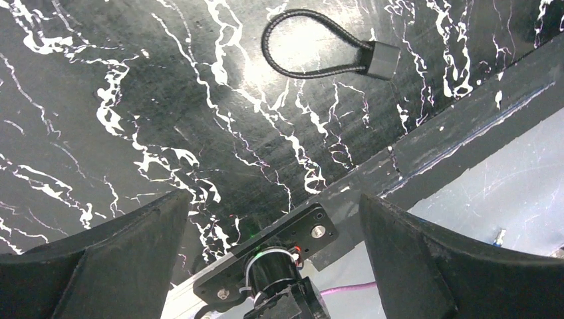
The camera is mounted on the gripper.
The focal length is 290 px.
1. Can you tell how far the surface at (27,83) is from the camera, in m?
0.226 metres from the camera.
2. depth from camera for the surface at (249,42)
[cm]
The surface at (249,42) sits about 26.0 centimetres away.
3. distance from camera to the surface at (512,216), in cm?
Estimated at 51.3 centimetres.
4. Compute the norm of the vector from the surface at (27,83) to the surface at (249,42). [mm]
It comes to 183 millimetres.
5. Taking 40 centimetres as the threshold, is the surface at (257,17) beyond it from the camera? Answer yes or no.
no
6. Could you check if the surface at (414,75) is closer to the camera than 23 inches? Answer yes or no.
yes
